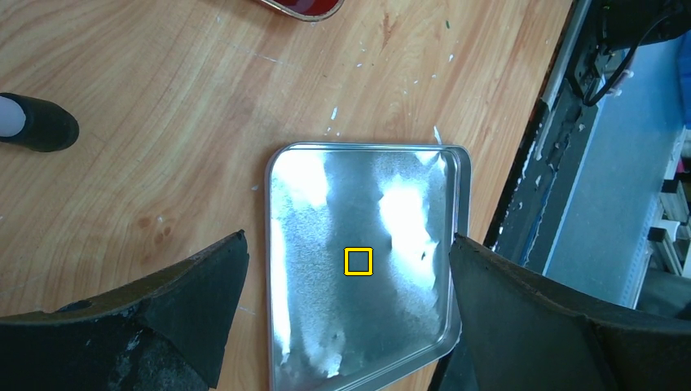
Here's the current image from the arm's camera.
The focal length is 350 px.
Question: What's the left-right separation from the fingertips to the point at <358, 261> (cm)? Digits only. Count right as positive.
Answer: 0.6

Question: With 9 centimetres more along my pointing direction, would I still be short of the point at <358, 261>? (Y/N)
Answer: N

